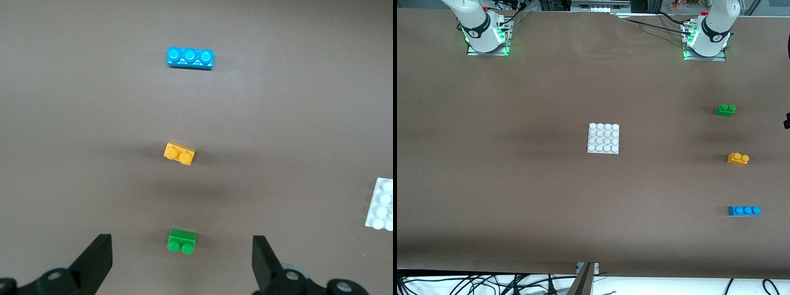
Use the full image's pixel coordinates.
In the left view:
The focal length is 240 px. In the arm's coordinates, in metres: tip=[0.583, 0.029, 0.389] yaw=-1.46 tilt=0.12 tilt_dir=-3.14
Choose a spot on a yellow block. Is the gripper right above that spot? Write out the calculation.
Yellow block: at (179, 153)
Where the gripper would land: (196, 142)
Offset right in the picture: about -0.035 m
Offset up in the picture: about -0.018 m
Picture right, in the arm's axes = (cos(yaw), sin(yaw)) = (cos(-1.46), sin(-1.46)) = (0.111, -0.994)
Picture up, in the arm's axes = (-sin(yaw), cos(yaw)) = (0.994, 0.111)
Move = offset right * picture right + offset up * picture up = -0.035 * (0.111, -0.994) + (-0.018) * (0.994, 0.111) = (-0.022, 0.033) m
Goal = tip + move = (0.583, 0.029) + (-0.022, 0.033) = (0.561, 0.062) m
Distance to move = sqrt((-0.022)^2 + 0.033^2) = 0.040 m
Lined up (within 0.02 m)? 0.040 >= 0.02, so no
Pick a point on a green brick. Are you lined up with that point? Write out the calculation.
Green brick: at (182, 240)
Where the gripper would land: (196, 142)
Offset right in the picture: about -0.036 m
Offset up in the picture: about -0.226 m
Picture right, in the arm's axes = (cos(yaw), sin(yaw)) = (cos(-1.46), sin(-1.46)) = (0.111, -0.994)
Picture up, in the arm's axes = (-sin(yaw), cos(yaw)) = (0.994, 0.111)
Move = offset right * picture right + offset up * picture up = -0.036 * (0.111, -0.994) + (-0.226) * (0.994, 0.111) = (-0.229, 0.011) m
Goal = tip + move = (0.583, 0.029) + (-0.229, 0.011) = (0.354, 0.040) m
Distance to move = sqrt((-0.229)^2 + 0.011^2) = 0.229 m
Lined up (within 0.02 m)? 0.229 >= 0.02, so no
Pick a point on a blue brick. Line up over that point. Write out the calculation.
Blue brick: at (190, 57)
Where the gripper would land: (196, 142)
Offset right in the picture: about -0.006 m
Offset up in the picture: about 0.178 m
Picture right, in the arm's axes = (cos(yaw), sin(yaw)) = (cos(-1.46), sin(-1.46)) = (0.111, -0.994)
Picture up, in the arm's axes = (-sin(yaw), cos(yaw)) = (0.994, 0.111)
Move = offset right * picture right + offset up * picture up = -0.006 * (0.111, -0.994) + 0.178 * (0.994, 0.111) = (0.176, 0.026) m
Goal = tip + move = (0.583, 0.029) + (0.176, 0.026) = (0.759, 0.055) m
Distance to move = sqrt(0.176^2 + 0.026^2) = 0.178 m
Lined up to begin with (within 0.02 m)? 0.178 >= 0.02, so no
